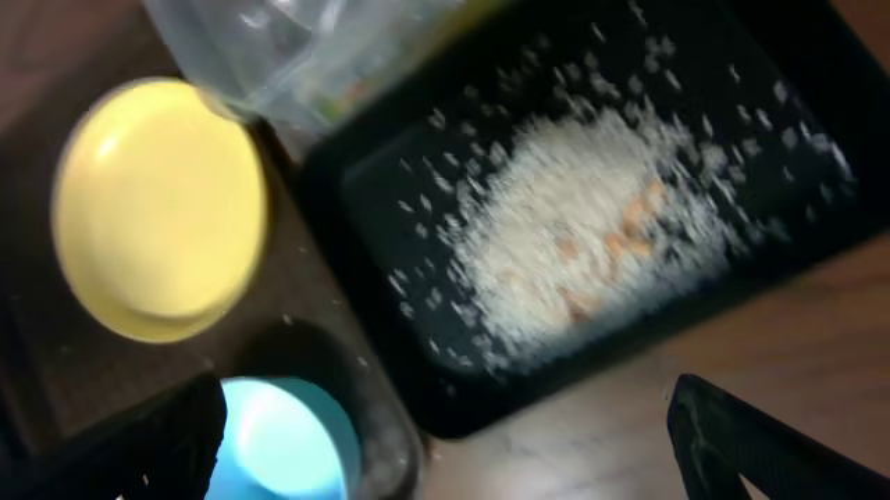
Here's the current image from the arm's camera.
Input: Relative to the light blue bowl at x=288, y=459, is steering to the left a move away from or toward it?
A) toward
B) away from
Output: A
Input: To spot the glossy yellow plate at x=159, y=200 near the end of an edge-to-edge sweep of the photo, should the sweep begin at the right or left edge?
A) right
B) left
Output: A
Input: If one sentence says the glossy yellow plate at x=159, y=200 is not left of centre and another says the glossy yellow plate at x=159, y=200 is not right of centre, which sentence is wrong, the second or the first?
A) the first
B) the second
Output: A
